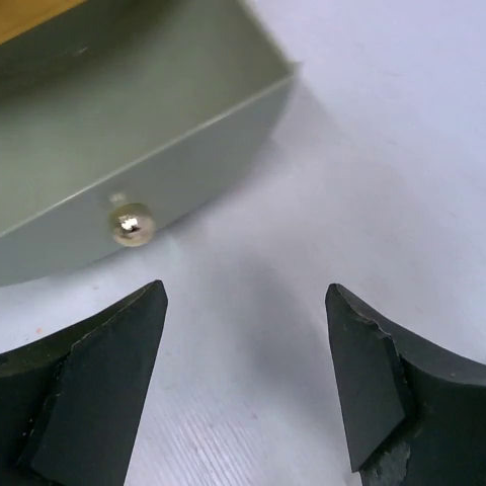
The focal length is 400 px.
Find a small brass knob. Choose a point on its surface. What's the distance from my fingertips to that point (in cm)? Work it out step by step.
Where the fingertips would meet: at (244, 293), depth ≈ 14.9 cm
Small brass knob: at (132, 220), depth ≈ 20.4 cm
Forward = object depth − fingertip depth = 20.4 − 14.9 = 5.5 cm
Right of the fingertips ≈ -6.0 cm
Down from the fingertips ≈ -3.1 cm
Distance = √(forward² + right² + down²) = √(5.5² + (-6.0)² + (-3.1)²) = 8.7 cm
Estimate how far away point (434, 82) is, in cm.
27.6
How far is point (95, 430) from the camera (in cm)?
8.9
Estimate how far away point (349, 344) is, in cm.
11.3
